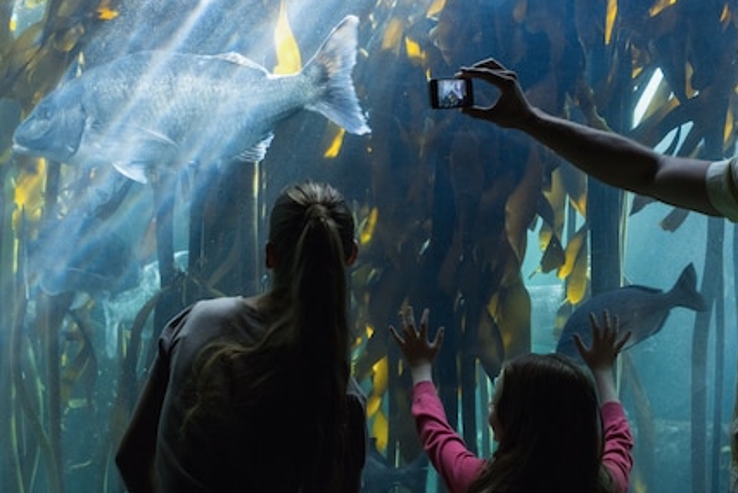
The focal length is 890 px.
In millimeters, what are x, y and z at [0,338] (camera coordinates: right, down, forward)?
(-1953, 487, 4889)

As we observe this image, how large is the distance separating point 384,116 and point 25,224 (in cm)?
195

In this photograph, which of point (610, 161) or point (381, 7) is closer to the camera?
point (610, 161)

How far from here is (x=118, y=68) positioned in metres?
3.45

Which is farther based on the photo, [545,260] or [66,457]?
[66,457]

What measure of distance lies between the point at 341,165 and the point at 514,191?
2.68 feet

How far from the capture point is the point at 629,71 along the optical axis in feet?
14.4

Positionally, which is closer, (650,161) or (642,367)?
(650,161)

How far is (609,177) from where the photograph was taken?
218cm

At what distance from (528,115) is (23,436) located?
3.60 meters

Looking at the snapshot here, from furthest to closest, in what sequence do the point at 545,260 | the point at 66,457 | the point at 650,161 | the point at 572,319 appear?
the point at 66,457 > the point at 545,260 > the point at 572,319 > the point at 650,161

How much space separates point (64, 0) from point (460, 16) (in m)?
1.83

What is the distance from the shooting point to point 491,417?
77.3 inches

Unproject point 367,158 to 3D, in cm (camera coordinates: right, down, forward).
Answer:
(-1, -41, 418)

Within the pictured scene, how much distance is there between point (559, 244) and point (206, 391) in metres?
2.92

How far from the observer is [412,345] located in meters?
2.28

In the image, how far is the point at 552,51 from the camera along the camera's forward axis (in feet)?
13.6

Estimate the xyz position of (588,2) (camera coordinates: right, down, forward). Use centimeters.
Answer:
(105, -117, 422)

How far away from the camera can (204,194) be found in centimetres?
405

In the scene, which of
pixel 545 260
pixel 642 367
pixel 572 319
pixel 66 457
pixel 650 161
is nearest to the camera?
pixel 650 161

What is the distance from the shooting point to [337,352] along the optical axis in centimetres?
165

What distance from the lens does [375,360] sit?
4.11 metres

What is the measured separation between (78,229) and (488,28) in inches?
87.4
